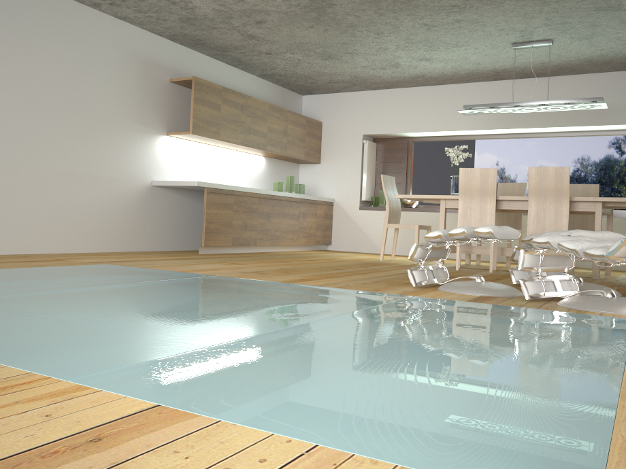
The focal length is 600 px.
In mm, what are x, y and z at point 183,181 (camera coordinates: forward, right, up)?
(6550, -1417, 584)

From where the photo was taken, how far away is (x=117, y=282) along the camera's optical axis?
3.49m

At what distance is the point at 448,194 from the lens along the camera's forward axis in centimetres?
892

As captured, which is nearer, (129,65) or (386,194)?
(129,65)

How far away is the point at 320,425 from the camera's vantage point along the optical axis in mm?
1184

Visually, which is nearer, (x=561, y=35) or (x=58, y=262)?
(x=58, y=262)

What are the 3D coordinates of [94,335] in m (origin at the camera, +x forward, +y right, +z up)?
(1.94, -0.70, -0.33)

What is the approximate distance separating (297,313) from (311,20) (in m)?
4.22

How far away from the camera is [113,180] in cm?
628

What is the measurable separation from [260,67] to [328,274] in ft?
13.6

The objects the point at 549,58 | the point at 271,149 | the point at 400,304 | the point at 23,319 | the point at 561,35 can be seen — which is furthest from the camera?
the point at 271,149

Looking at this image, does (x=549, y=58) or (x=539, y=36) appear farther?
(x=549, y=58)

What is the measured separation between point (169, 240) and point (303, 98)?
372 centimetres

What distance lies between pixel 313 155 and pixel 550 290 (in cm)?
602

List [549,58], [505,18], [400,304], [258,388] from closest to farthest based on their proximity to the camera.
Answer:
[258,388] → [400,304] → [505,18] → [549,58]

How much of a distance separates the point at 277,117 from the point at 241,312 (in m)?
6.06

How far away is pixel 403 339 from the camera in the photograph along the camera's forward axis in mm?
2136

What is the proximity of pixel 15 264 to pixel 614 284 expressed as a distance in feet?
15.7

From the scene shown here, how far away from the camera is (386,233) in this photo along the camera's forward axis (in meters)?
7.07

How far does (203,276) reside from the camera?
4076mm

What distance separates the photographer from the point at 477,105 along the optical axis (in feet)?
22.1

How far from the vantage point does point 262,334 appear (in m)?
2.10

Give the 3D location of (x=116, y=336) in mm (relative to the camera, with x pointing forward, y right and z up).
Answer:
(1945, -634, -328)
